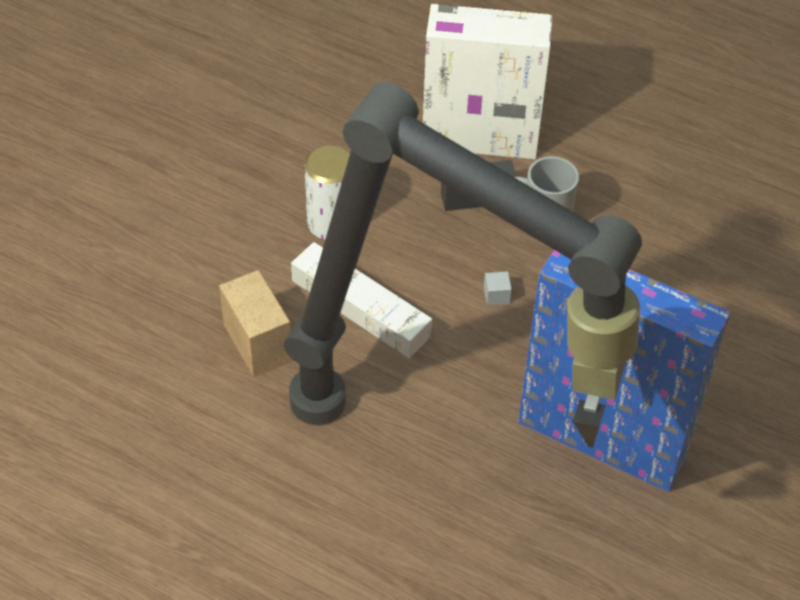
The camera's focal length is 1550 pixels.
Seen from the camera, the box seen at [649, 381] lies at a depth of 1.71 m.
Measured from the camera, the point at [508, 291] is 1.99 m away.
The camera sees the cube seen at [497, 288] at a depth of 1.99 m.
